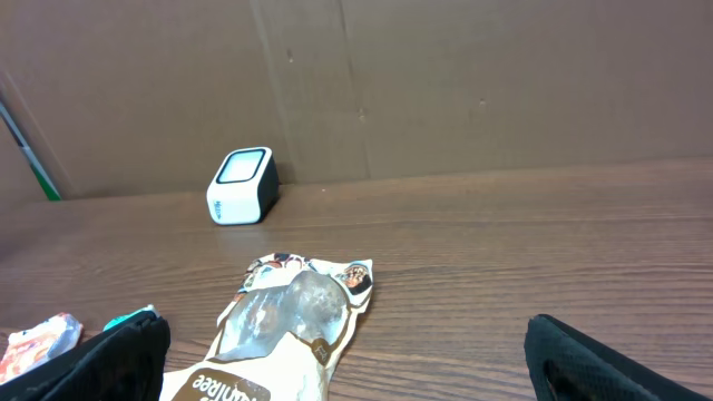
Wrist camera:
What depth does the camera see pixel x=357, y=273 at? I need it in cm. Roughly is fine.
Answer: It's 37 cm away.
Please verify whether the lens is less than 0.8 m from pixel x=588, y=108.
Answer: Yes
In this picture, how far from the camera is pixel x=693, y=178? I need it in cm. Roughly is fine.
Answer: Roughly 46 cm.
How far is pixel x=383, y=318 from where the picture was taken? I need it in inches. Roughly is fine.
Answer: It's 14 in away.
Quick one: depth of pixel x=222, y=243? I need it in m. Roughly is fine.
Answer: It's roughly 0.53 m from the lens.
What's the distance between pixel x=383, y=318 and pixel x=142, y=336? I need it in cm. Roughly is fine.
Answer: Approximately 28 cm.
